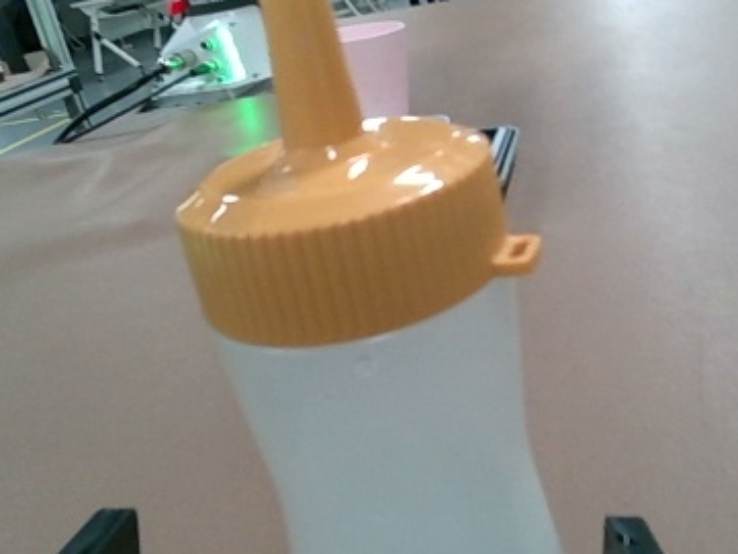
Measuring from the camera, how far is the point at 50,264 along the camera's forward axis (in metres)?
0.617

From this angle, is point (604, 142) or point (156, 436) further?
point (604, 142)

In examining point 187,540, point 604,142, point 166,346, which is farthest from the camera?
point 604,142

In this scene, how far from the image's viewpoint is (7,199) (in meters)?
0.835

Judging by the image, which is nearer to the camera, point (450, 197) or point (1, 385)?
point (450, 197)

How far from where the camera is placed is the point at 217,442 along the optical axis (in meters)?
0.351

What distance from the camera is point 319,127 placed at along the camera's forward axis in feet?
0.395

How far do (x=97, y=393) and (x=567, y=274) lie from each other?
0.830ft

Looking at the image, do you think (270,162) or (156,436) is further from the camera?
(156,436)

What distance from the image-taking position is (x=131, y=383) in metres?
0.418

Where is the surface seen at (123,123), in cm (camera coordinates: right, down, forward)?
(-33.2, -21.0, 109.5)

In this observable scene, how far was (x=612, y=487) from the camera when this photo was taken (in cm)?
27.2

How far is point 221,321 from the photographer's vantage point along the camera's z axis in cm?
12.8

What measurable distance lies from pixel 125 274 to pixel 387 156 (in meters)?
0.482

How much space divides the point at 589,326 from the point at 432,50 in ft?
2.789

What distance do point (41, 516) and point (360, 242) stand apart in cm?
27.7

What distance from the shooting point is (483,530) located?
0.453ft

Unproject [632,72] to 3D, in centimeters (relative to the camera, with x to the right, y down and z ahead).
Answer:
(27.4, -21.3, 79.6)

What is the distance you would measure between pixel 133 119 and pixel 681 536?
995 millimetres

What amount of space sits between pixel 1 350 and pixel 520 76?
61.2 centimetres

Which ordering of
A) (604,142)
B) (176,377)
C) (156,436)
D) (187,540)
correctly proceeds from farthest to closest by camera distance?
(604,142)
(176,377)
(156,436)
(187,540)

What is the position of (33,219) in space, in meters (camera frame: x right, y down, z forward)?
(-0.303, -0.053, 0.740)

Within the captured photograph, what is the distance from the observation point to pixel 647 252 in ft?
1.398
